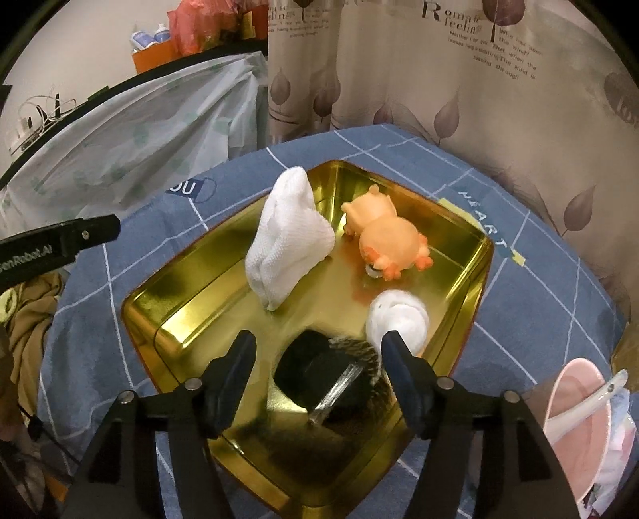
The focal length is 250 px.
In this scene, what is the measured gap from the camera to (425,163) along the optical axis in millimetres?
332

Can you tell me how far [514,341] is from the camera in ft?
0.56

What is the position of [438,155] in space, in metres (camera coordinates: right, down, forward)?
(0.205, -0.198, 0.354)

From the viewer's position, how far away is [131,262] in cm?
20.4

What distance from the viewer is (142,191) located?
1.973 ft

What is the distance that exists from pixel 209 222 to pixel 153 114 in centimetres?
56.9

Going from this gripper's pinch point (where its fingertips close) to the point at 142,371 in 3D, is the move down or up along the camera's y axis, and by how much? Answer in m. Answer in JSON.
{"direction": "down", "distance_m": 0.042}

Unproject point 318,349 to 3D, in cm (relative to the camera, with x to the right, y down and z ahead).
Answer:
(0.0, 5.6, 16.9)

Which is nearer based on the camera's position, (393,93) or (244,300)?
(244,300)

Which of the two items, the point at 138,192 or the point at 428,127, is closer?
the point at 428,127

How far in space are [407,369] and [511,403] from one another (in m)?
0.04

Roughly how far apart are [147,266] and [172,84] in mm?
612

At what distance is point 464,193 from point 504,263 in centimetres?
12.5

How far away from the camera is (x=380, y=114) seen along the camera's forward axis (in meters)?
0.44

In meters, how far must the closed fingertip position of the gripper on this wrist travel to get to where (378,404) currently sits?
0.07

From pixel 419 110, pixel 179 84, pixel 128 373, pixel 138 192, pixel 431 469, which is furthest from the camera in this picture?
pixel 138 192

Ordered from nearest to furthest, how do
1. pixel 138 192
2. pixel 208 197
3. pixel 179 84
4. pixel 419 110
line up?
pixel 208 197 < pixel 419 110 < pixel 179 84 < pixel 138 192

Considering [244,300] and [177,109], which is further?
[177,109]

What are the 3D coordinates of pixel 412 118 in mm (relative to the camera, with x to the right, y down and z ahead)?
(182, -298, 390)

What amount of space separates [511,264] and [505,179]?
19.3 cm

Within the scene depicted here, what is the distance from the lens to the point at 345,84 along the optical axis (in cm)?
43.6

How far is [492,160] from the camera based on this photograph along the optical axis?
1.022ft

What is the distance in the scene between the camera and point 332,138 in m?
0.35

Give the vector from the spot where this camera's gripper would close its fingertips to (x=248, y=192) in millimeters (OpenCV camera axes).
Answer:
(-83, -127, 139)

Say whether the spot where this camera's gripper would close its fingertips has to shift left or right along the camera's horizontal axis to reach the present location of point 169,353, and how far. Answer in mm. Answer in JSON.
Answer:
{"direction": "left", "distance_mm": 123}

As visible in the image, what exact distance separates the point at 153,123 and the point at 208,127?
0.17 m

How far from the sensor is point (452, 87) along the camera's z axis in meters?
0.28
